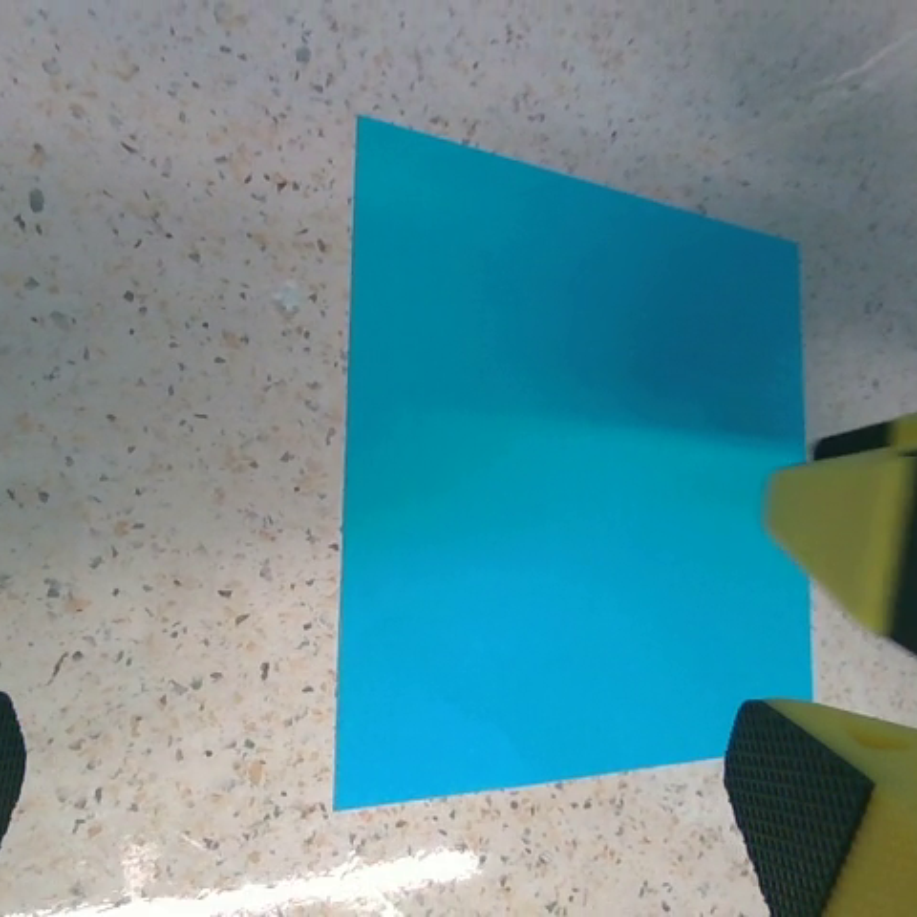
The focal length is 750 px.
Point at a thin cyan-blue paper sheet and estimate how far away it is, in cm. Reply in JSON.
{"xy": [574, 597], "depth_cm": 22.8}
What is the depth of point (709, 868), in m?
0.242
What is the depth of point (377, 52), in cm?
21.5
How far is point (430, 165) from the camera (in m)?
0.220
